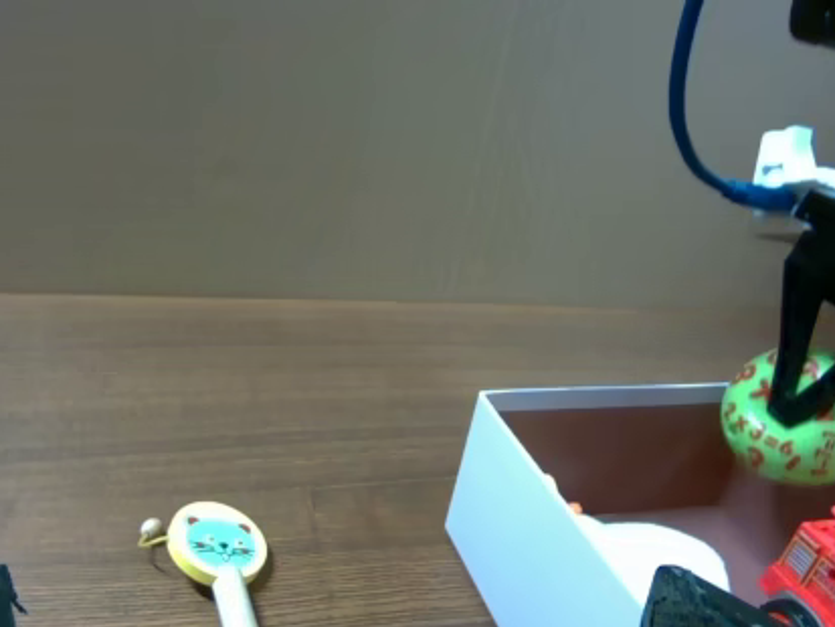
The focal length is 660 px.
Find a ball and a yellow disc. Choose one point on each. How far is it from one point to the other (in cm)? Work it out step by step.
Ball: pixel (809, 454), depth ≈ 31.2 cm
Yellow disc: pixel (217, 539), depth ≈ 32.4 cm
Difference in the image plane ≈ 28.9 cm
Depth difference = 32.4 - 31.2 = 1.2 cm
Distance = sqrt(difference in the image plane^2 + depth difference^2) = sqrt(28.9^2 + 1.2^2) = 28.9 cm
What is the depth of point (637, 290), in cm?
71.0
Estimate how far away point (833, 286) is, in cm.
28.5
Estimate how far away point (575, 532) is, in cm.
25.8
